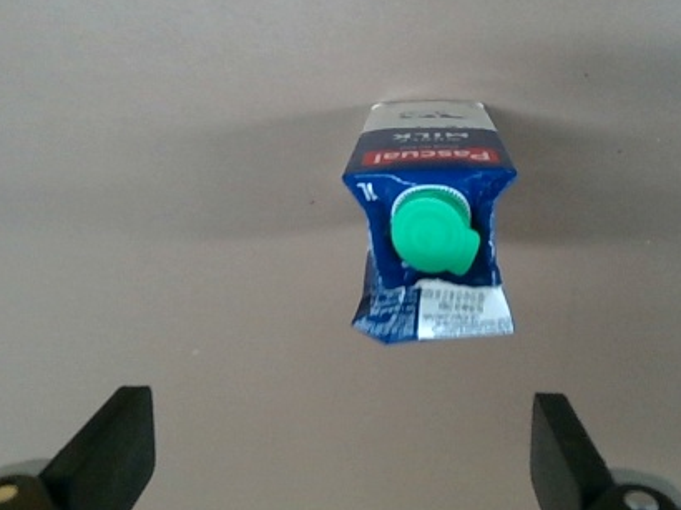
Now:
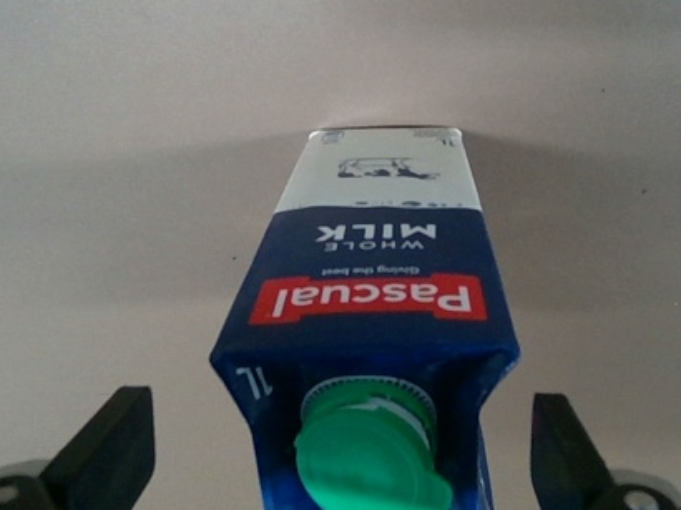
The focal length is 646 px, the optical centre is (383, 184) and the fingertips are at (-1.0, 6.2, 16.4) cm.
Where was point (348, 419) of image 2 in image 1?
[419, 205]
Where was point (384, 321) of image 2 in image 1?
[439, 163]
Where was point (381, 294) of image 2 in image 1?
[436, 154]
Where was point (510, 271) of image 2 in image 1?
[520, 214]
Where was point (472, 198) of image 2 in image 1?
[490, 127]
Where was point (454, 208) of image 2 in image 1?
[478, 128]
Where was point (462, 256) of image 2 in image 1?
[484, 142]
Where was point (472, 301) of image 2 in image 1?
[490, 156]
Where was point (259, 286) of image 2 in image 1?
[363, 154]
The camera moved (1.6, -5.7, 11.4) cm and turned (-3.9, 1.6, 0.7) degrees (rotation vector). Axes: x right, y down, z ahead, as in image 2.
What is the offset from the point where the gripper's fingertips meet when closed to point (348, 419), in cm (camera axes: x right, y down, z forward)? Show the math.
Match in image 1: (419, 205)
Lens distortion: small
Corrected for the turn = (419, 205) rotated by (3.9, -1.6, -0.7) degrees = (401, 161)
Disparity in y = 161 - 419 = -258 px
Pixels from centre = 161 - 184 = -23 px
Depth = (focal length × move down - pixels from centre × move ahead) / disparity = (646 × (-5.7) - (-23) × 11.4) / (-258) = (-3682.2 - (-262.2)) / (-258) = -3420 / (-258) = 13.3 cm
Right of the camera = (x - centre x) × depth / focal length = (348 - 383) × 13.3 / 646 = -0.7 cm
Down from the camera = (y - centre y) × depth / focal length = (419 - 184) × 13.3 / 646 = 4.8 cm
Offset = (right, down, depth) - fingertips = (-0.7, 4.8, 13.3) - (-1.0, 6.2, 16.4) = (0.3, -1.4, -3.1) cm
If I closed now, would that point be between the fingertips? maybe
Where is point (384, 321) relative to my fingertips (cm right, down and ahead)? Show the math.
Match in image 1: (439, 163)
Lens distortion: small
Corrected for the turn = (439, 163) rotated by (3.9, -1.6, -0.7) degrees = (421, 118)
Disparity in y = 118 - 321 = -203 px
Pixels from centre = 118 - 184 = -66 px
Depth = (focal length × move down - pixels from centre × move ahead) / disparity = (646 × (-5.7) - (-66) × 11.4) / (-203) = (-3682.2 - (-752.4)) / (-203) = -2929.8 / (-203) = 14.4 cm
Right of the camera = (x - centre x) × depth / focal length = (384 - 383) × 14.4 / 646 = 0.0 cm
Down from the camera = (y - centre y) × depth / focal length = (321 - 184) × 14.4 / 646 = 3.1 cm
Offset = (right, down, depth) - fingertips = (0.0, 3.1, 14.4) - (-1.0, 6.2, 16.4) = (1.0, -3.1, -2.0) cm
If I closed now, would that point be between the fingertips? no
